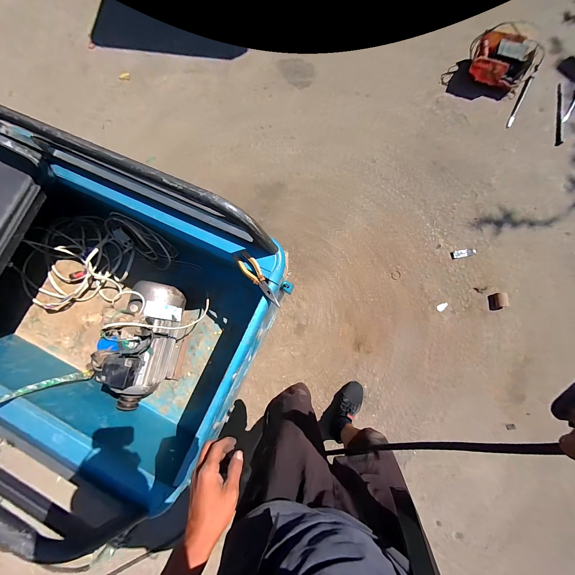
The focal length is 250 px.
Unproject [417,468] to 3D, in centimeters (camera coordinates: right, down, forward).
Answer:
(55.1, 76.5, 105.5)

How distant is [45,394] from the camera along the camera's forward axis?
712mm

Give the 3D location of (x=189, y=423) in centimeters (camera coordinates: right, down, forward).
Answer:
(-34.1, 47.0, 86.5)

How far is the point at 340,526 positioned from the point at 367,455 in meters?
0.30

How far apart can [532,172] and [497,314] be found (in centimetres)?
60.7

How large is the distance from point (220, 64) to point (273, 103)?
33.5cm

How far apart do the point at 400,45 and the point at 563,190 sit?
3.323 ft

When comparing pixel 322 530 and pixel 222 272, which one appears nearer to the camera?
pixel 322 530

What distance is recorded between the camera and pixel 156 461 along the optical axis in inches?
26.68

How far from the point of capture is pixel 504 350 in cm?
104.1

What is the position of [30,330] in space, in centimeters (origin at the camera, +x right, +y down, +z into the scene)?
(-96.2, 16.2, 93.4)

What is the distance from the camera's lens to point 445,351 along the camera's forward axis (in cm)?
110.1

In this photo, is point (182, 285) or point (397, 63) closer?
point (182, 285)

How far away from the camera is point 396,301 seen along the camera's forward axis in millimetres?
1170

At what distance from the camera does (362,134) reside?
1.24 meters

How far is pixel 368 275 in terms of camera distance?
120.1 centimetres

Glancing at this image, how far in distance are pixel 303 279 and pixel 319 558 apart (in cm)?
98.9

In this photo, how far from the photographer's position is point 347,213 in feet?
4.08

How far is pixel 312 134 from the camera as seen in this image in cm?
128.3

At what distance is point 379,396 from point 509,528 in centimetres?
63.4

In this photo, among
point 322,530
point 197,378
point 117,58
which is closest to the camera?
point 322,530

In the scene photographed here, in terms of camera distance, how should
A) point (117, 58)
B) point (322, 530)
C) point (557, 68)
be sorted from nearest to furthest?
point (322, 530) < point (557, 68) < point (117, 58)
